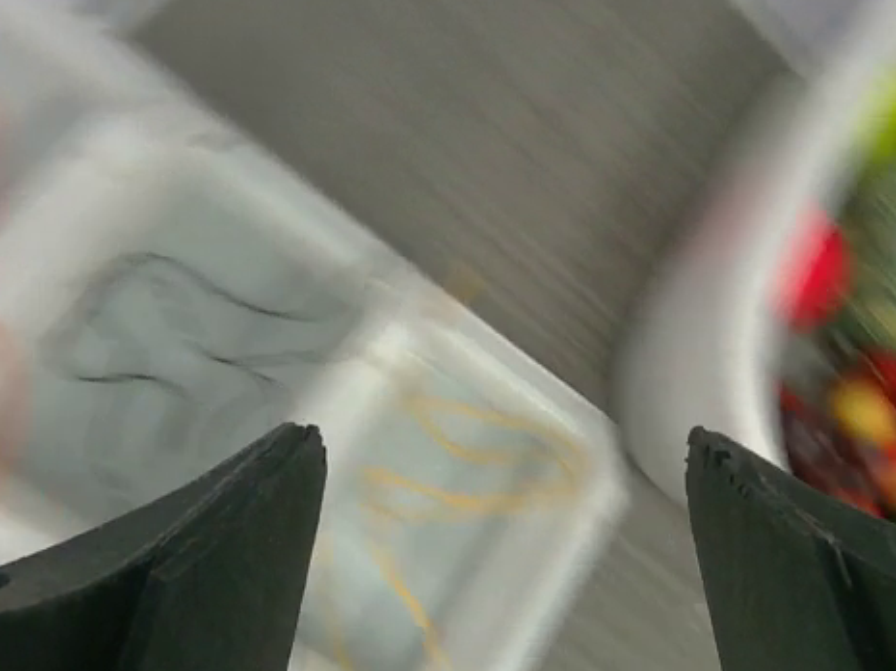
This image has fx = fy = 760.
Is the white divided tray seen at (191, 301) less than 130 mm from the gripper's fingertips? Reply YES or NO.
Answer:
NO
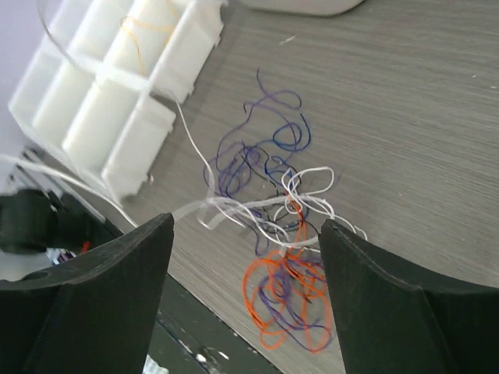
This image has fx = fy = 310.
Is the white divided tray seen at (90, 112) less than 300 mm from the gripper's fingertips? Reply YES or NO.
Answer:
NO
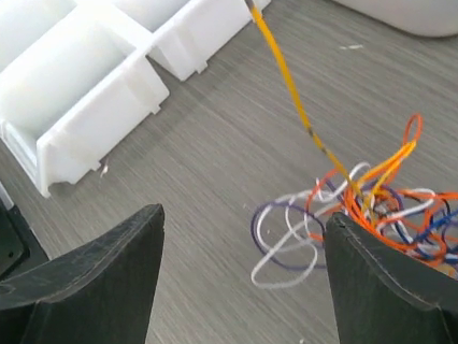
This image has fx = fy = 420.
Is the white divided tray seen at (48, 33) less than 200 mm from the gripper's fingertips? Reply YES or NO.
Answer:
NO
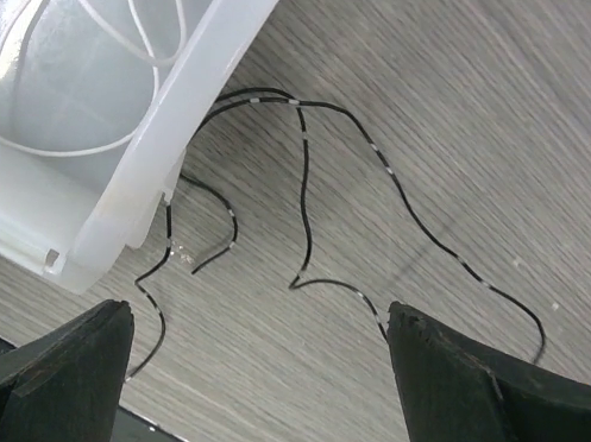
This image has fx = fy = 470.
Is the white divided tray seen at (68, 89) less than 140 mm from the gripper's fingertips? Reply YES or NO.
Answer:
YES
